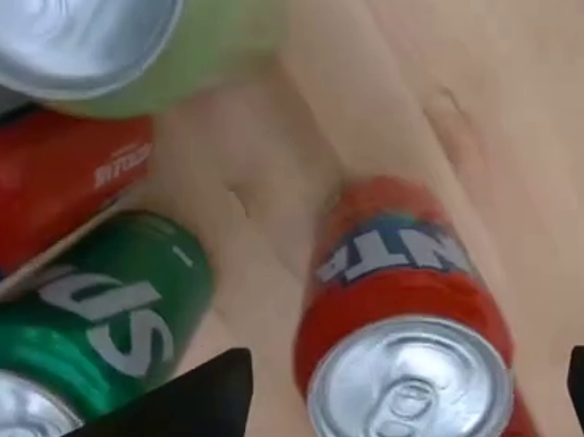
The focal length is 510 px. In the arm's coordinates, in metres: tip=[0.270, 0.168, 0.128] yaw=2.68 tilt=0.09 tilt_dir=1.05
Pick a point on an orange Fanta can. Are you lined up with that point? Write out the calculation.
Orange Fanta can: at (409, 369)
Where the gripper would land: (413, 335)
Offset right in the picture ≈ -0.001 m
Offset up in the picture ≈ -0.009 m
Picture right, in the arm's axes = (cos(yaw), sin(yaw)) = (cos(2.68), sin(2.68)) = (-0.895, 0.445)
Picture up, in the arm's axes = (-sin(yaw), cos(yaw)) = (-0.445, -0.895)
Move = offset right * picture right + offset up * picture up = -0.001 * (-0.895, 0.445) + (-0.009) * (-0.445, -0.895) = (0.005, 0.008) m
Target = tip + move = (0.270, 0.168) + (0.005, 0.008) = (0.275, 0.176) m
Length of the move = sqrt(0.005^2 + 0.008^2) = 0.009 m
Lined up (within 0.02 m)? 0.009 < 0.02, so yes
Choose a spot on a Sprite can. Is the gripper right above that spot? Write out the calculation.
Sprite can: at (40, 345)
Where the gripper would land: (413, 335)
Offset right in the picture ≈ -0.098 m
Offset up in the picture ≈ -0.011 m
Picture right, in the arm's axes = (cos(yaw), sin(yaw)) = (cos(2.68), sin(2.68)) = (-0.895, 0.445)
Picture up, in the arm's axes = (-sin(yaw), cos(yaw)) = (-0.445, -0.895)
Move = offset right * picture right + offset up * picture up = -0.098 * (-0.895, 0.445) + (-0.011) * (-0.445, -0.895) = (0.093, -0.034) m
Target = tip + move = (0.270, 0.168) + (0.093, -0.034) = (0.363, 0.134) m
Length of the move = sqrt(0.093^2 + (-0.034)^2) = 0.099 m
Lined up (within 0.02 m)? 0.099 >= 0.02, so no
